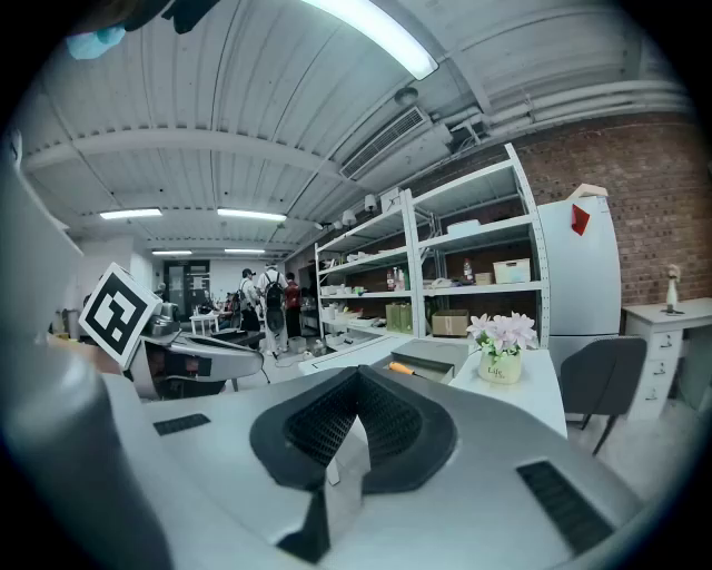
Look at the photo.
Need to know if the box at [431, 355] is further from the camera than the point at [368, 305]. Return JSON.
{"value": false}
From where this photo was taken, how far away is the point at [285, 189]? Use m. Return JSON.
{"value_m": 2.601}
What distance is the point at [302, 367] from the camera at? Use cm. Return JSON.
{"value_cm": 60.0}
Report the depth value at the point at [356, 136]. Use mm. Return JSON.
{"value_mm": 1625}
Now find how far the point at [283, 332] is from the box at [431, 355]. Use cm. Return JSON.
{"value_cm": 307.4}
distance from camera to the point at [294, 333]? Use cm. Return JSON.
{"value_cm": 339.4}
